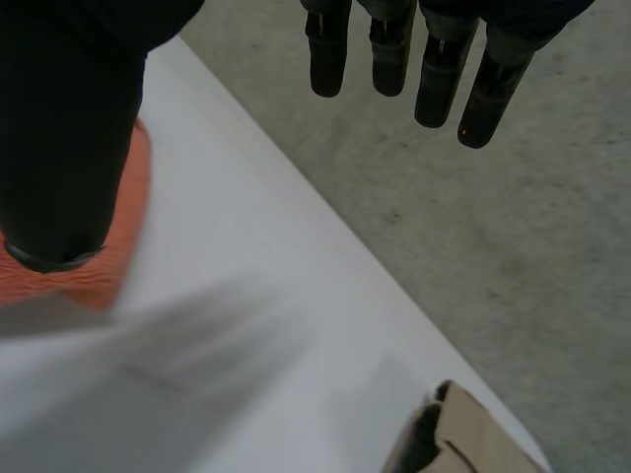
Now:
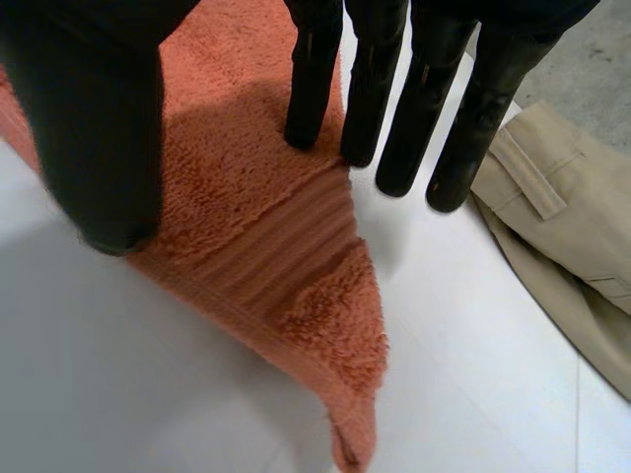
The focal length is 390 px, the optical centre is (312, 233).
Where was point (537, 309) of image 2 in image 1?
out of view
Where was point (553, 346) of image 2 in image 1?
out of view
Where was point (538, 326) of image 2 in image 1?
out of view
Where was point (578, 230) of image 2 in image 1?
out of view
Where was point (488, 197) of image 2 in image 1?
out of view
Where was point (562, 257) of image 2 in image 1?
out of view
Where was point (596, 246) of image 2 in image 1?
out of view
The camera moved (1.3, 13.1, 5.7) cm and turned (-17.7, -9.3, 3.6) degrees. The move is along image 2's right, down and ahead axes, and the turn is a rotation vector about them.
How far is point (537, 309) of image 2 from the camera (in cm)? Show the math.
Match in image 1: out of view, so can't triangulate
Estimated depth ≈ 22.2 cm
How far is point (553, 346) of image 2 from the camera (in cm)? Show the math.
Match in image 1: out of view, so can't triangulate
Estimated depth ≈ 21.2 cm
